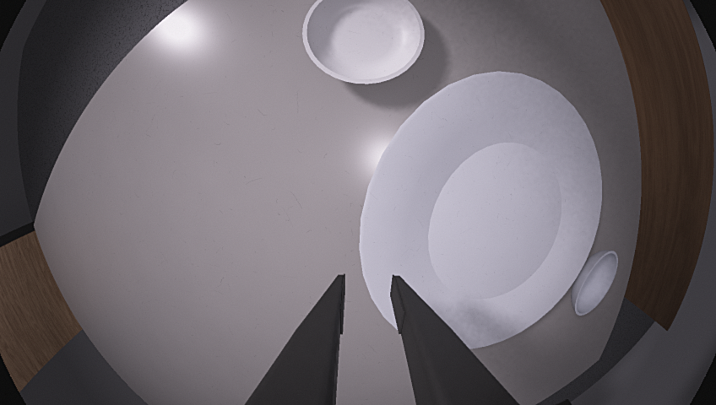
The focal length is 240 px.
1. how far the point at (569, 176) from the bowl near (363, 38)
~215 mm
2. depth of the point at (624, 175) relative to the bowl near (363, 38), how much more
~26 mm
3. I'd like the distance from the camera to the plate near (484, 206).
~174 mm
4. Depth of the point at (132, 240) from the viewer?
~187 mm
